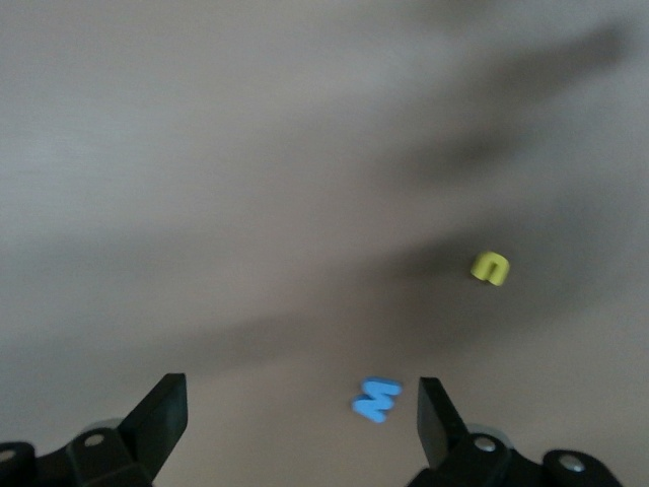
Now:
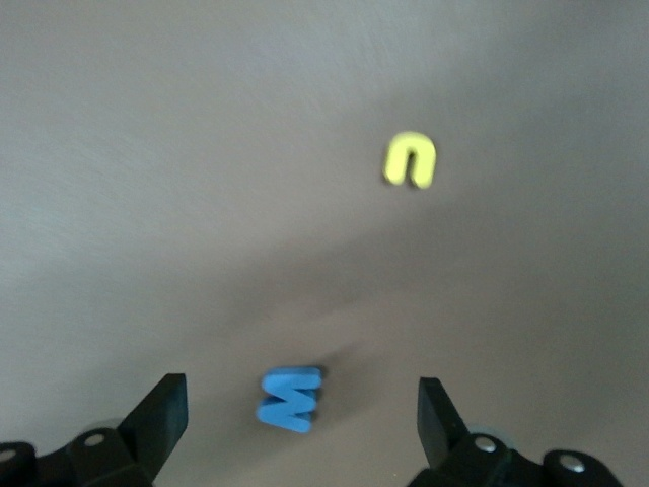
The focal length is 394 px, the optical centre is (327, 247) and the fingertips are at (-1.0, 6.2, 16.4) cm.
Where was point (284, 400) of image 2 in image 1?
[373, 399]
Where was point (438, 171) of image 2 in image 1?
[505, 277]
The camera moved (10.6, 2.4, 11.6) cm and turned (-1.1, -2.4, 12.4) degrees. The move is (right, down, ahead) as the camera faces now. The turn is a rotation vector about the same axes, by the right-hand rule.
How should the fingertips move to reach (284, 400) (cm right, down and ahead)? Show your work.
Same point in image 1: (373, 399)
Lens distortion: small
With the camera's turn undone = (373, 399) rotated by (1.1, 2.4, -12.4) degrees = (420, 376)
Parallax in x = 420 − 284 = 136 px
Pixels from centre = 420 − 327 = 93 px
Depth = (focal length × move right − pixels from centre × move ahead) / parallax = (394 × 10.6 − 93 × 11.6) / 136 = (4176.4 − 1078.8) / 136 = 3097.6 / 136 = 22.8 cm
Right of the camera = (x − centre x) × depth / focal length = (284 − 327) × 22.8 / 394 = -2.5 cm
Down from the camera = (y − centre y) × depth / focal length = (400 − 247) × 22.8 / 394 = 8.9 cm
Offset = (right, down, depth) − fingertips = (-2.5, 8.9, 22.8) − (-1.0, 6.2, 16.4) = (-1.5, 2.7, 6.4) cm
Between the fingers? no
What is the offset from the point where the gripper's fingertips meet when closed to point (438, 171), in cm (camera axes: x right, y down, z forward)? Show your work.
Same point in image 1: (505, 277)
Lens distortion: small
With the camera's turn undone = (505, 277) rotated by (1.1, 2.4, -12.4) degrees = (527, 229)
Parallax in x = 527 − 438 = 89 px
Pixels from centre = 527 − 327 = 200 px
Depth = (focal length × move right − pixels from centre × move ahead) / parallax = (394 × 10.6 − 200 × 11.6) / 89 = (4176.4 − 2320) / 89 = 1856.4 / 89 = 20.9 cm
Right of the camera = (x − centre x) × depth / focal length = (438 − 327) × 20.9 / 394 = 5.9 cm
Down from the camera = (y − centre y) × depth / focal length = (171 − 247) × 20.9 / 394 = -4.0 cm
Offset = (right, down, depth) − fingertips = (5.9, -4.0, 20.9) − (-1.0, 6.2, 16.4) = (6.9, -10.2, 4.5) cm
Between the fingers? no
